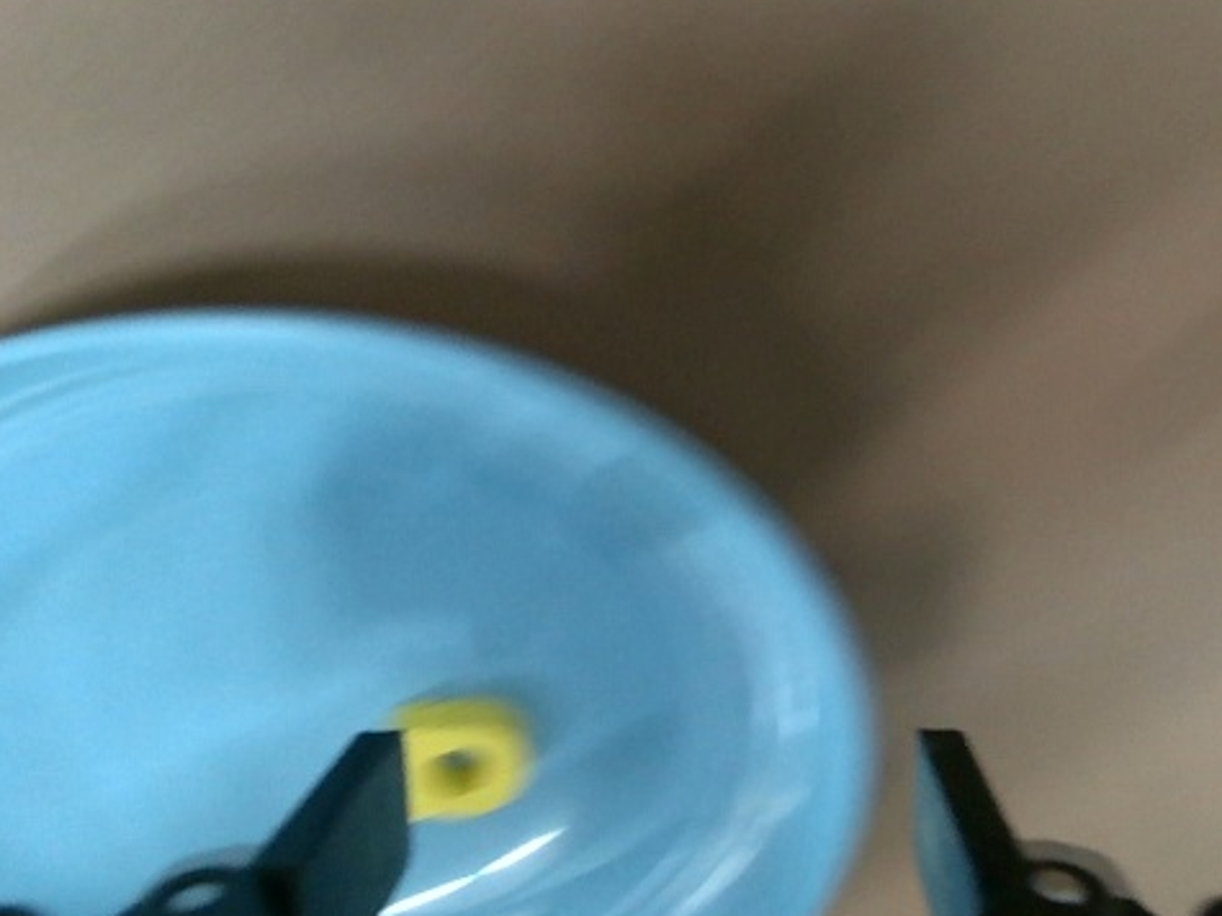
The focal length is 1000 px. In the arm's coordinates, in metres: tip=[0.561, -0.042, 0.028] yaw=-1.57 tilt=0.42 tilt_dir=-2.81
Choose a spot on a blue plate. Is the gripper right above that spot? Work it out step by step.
Blue plate: pixel (199, 541)
Spot straight below the gripper: (649, 652)
Gap right in the picture ≈ -0.075 m
Gap up in the picture ≈ 0.031 m
Picture right, in the arm's axes = (cos(yaw), sin(yaw)) = (cos(-1.57), sin(-1.57)) = (0.001, -1.000)
Picture up, in the arm's axes = (-sin(yaw), cos(yaw)) = (1.000, 0.001)
Move = gap right × picture right + gap up × picture up = -0.075 × (0.001, -1.000) + 0.031 × (1.000, 0.001) = (0.031, 0.075) m
New position = tip + move = (0.561, -0.042) + (0.031, 0.075) = (0.592, 0.033) m
Distance to move = √(0.031² + 0.075²) = 0.081 m
Lined up (within 0.02 m)? 0.081 ≥ 0.02, so no
